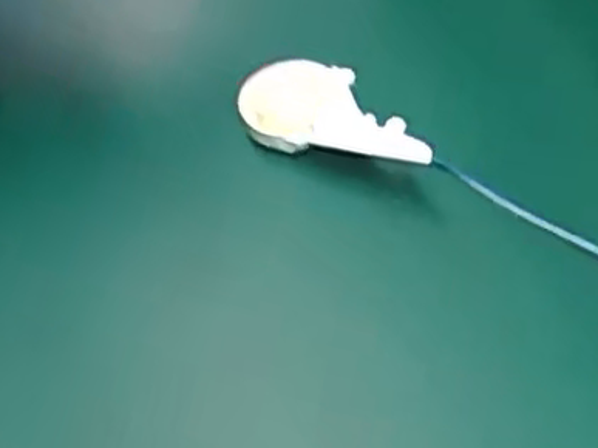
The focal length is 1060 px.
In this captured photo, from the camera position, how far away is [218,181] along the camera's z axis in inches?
22.08

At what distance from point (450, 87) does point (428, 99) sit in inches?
0.50

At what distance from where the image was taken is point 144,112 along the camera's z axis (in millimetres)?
568

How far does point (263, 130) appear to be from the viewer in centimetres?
44.8

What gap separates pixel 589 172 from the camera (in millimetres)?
492

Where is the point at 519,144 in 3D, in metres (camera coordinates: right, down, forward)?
(0.107, -0.038, 0.509)

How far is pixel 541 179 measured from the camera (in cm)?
50.6

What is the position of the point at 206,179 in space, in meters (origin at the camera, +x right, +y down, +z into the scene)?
(-0.049, -0.024, 0.562)

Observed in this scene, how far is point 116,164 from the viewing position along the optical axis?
564 millimetres

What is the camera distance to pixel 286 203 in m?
0.55

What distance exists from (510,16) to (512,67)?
30 millimetres

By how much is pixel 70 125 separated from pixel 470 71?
0.21 meters

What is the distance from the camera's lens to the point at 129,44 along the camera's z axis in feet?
1.86

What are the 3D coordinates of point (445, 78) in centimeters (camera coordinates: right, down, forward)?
(7.4, -7.4, 52.9)

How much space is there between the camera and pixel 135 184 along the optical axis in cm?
56.2
